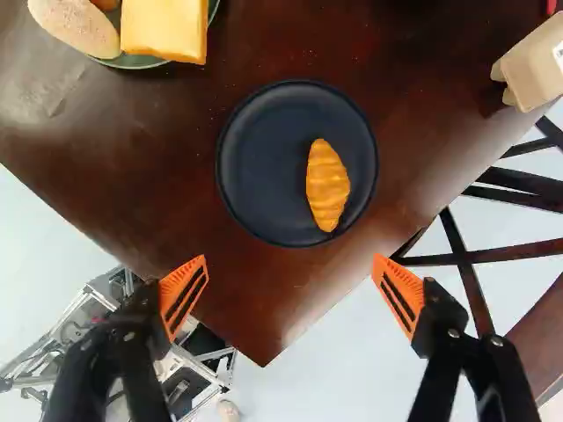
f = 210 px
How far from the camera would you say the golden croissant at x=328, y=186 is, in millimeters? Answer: about 310 millimeters
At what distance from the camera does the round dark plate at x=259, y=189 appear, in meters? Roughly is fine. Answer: about 0.35 meters
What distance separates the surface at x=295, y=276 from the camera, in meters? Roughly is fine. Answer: about 0.39 meters
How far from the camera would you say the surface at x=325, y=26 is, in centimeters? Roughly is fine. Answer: about 30 centimeters
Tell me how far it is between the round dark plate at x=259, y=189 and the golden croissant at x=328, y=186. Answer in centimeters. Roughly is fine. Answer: about 11 centimeters
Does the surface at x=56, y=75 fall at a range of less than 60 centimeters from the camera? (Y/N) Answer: Y
